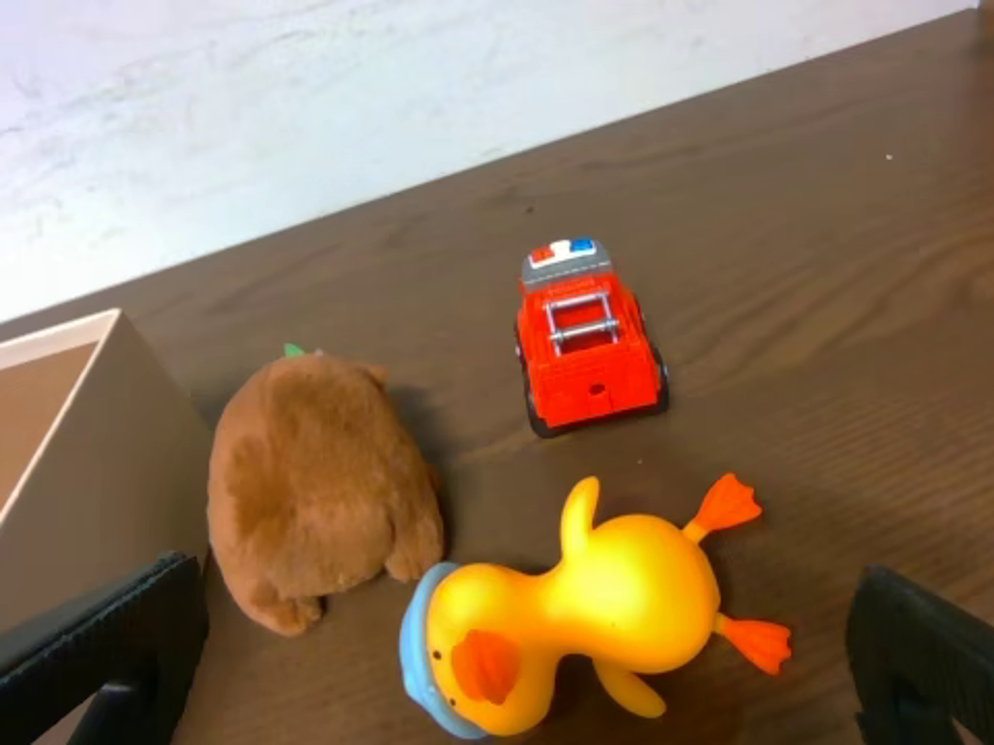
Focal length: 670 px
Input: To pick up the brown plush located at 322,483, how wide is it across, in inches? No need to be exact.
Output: Just about 3 in.
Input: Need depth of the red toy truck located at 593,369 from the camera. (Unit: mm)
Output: The red toy truck located at 593,369 sits about 279 mm away.
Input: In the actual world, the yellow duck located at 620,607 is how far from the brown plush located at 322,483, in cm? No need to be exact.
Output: They're about 11 cm apart.
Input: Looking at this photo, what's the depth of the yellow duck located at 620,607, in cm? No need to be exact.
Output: Around 20 cm.
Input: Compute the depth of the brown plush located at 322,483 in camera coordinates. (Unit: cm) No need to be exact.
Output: Its depth is about 24 cm.
